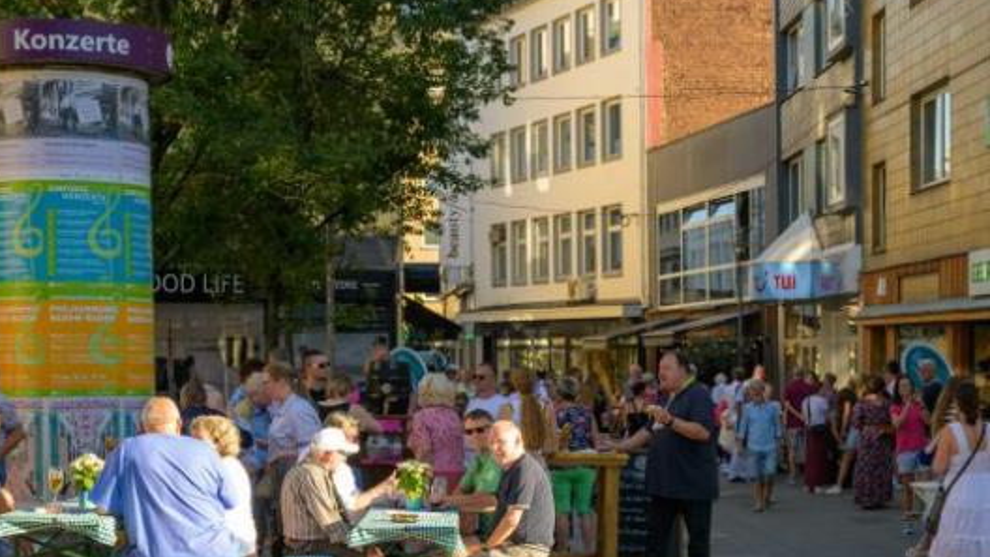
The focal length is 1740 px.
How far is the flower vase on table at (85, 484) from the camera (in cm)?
1035.9
